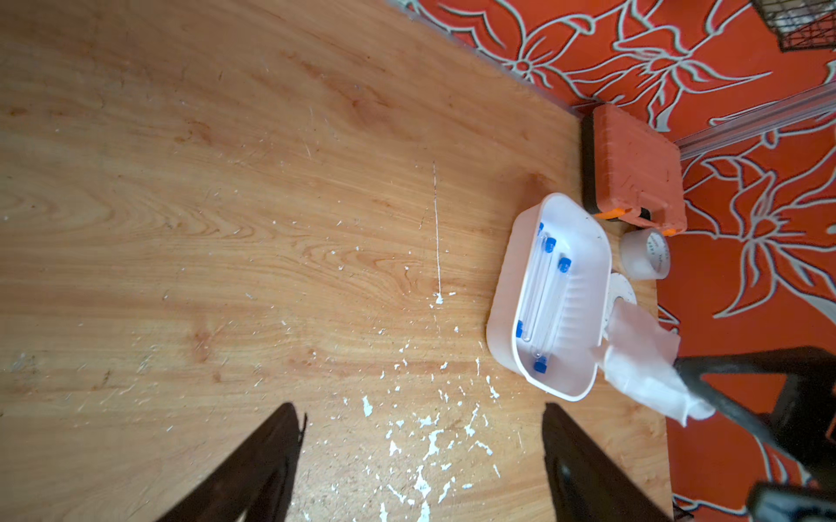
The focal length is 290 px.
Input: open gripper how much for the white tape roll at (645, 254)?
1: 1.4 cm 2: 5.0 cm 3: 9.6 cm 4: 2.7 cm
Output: 3
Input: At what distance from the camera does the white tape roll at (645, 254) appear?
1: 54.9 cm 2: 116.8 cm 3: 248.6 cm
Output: 1
